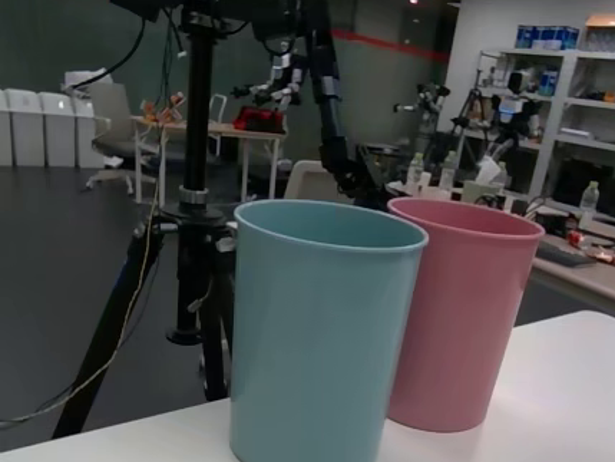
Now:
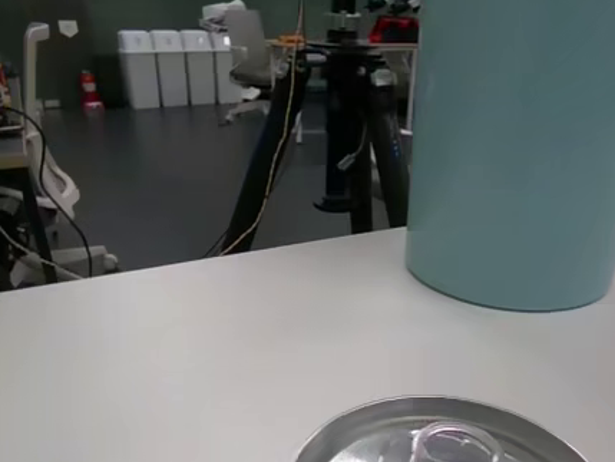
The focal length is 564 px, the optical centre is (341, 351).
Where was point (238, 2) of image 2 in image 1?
[103, 72]
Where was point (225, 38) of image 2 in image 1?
[88, 104]
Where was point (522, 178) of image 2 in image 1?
[302, 405]
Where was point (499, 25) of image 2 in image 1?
[281, 317]
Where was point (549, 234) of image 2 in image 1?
[323, 438]
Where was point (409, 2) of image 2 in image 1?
[272, 94]
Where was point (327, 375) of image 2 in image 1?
out of view
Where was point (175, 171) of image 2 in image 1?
[27, 239]
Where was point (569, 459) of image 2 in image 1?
out of view
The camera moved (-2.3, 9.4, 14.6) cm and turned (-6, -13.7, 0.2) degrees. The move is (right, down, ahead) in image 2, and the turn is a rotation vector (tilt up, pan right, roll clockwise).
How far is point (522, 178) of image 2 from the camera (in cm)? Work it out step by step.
Match in image 1: (302, 405)
Lens distortion: small
With the camera's turn undone = (302, 405) rotated by (6, 13.7, -0.2) degrees = (438, 346)
Shift in y = 346 - 178 = 168 px
Pixels from centre = 346 - 351 = -5 px
Depth = (focal length * move down - pixels from centre * move ahead) / shift = (564 * 9.4 - (-5) * 14.6) / 168 = (5301.6 - (-73)) / 168 = 5374.6 / 168 = 32.0 cm
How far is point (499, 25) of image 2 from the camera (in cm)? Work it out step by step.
Match in image 1: (281, 317)
Lens distortion: small
With the camera's turn undone = (281, 317) rotated by (6, 13.7, -0.2) degrees = (417, 257)
Shift in y = 257 - 25 = 232 px
Pixels from centre = 257 - 351 = -94 px
Depth = (focal length * move down - pixels from centre * move ahead) / shift = (564 * 9.4 - (-94) * 14.6) / 232 = (5301.6 - (-1372.4)) / 232 = 6674 / 232 = 28.8 cm
